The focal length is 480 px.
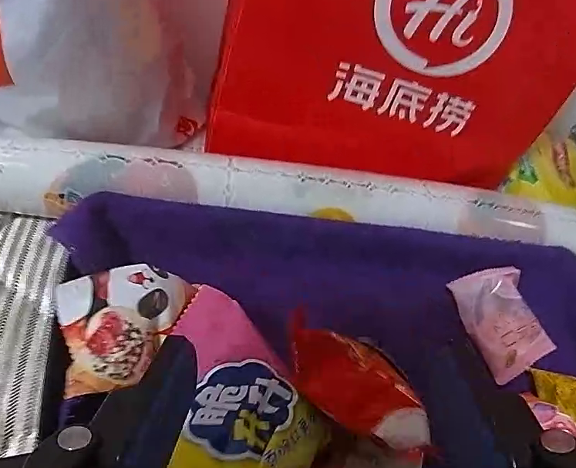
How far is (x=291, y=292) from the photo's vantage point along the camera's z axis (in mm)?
262

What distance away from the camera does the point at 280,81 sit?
27.5 cm

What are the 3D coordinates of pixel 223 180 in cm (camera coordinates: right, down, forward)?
(-3.5, -2.9, 25.1)

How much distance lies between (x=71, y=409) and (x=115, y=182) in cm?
11.9

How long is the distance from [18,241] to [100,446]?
20.6 cm

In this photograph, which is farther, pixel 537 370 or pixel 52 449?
pixel 537 370

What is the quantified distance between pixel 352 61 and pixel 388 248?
11.4cm

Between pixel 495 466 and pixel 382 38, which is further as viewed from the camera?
pixel 382 38

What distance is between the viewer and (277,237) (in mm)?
260

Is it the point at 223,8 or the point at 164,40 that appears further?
the point at 223,8

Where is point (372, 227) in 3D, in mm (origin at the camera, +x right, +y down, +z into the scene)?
(49, -4, 274)

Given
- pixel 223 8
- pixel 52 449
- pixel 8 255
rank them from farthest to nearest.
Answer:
pixel 223 8 → pixel 8 255 → pixel 52 449

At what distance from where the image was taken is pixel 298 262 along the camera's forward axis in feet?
0.88

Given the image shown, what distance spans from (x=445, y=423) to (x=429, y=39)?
8.93 inches

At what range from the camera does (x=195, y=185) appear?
0.25m

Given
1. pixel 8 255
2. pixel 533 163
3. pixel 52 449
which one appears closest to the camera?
pixel 52 449

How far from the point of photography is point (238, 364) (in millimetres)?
154

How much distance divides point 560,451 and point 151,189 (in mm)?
218

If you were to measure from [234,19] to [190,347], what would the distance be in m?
0.20

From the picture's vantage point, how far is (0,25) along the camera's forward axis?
18.7 centimetres

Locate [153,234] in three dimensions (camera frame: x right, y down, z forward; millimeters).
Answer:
(-71, 0, 242)

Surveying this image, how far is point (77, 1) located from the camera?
0.638ft

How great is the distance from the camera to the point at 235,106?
28.7 cm
